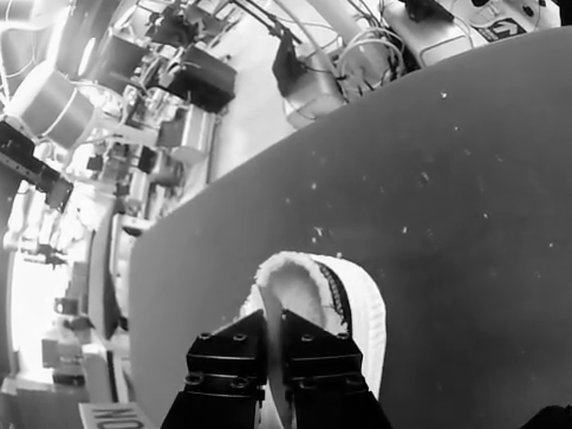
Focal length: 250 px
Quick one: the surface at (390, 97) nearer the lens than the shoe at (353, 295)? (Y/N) N
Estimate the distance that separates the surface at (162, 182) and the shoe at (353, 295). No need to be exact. That's roughly 226 cm.
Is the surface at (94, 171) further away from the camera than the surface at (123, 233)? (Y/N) Y
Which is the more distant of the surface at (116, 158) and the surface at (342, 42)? My answer is the surface at (116, 158).
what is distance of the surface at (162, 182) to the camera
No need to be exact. Depth: 204 cm.
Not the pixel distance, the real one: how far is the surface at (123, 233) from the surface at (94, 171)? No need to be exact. I'd say 261 cm.
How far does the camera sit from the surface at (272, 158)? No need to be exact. About 24 cm from the camera.
